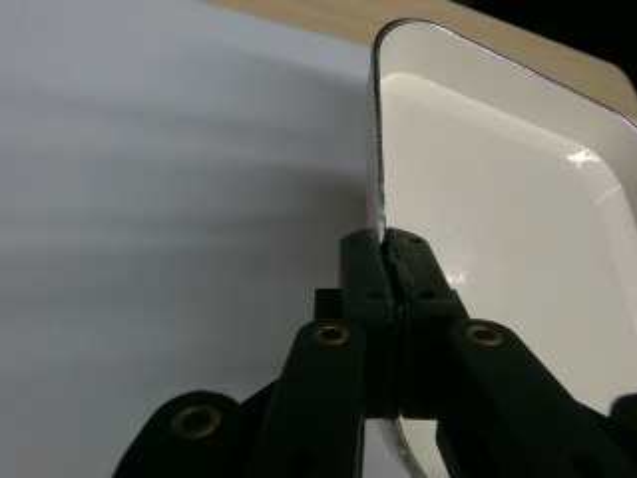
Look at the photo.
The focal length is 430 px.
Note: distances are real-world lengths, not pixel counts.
How far apart, point to point, are point (150, 98) and point (486, 206)? Reply in plain English. -> Between point (150, 98) and point (486, 206), the distance is 14.3 centimetres.
Verify: point (504, 144) has smaller depth from the camera than point (150, 98). -> no
So how far away from us is point (393, 152) in this picture? Reply in plain English. -> In camera coordinates, point (393, 152) has a depth of 17.5 centimetres.
